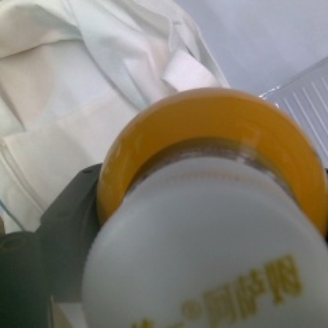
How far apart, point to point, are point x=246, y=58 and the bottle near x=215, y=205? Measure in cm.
About 27.7 cm

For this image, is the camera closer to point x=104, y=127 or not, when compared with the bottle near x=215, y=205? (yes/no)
No

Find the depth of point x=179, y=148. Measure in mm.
About 79 mm

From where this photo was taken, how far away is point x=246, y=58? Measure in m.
About 0.297 m

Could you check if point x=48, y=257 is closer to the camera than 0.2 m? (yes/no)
Yes

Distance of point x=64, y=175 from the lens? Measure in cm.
About 32.4 cm

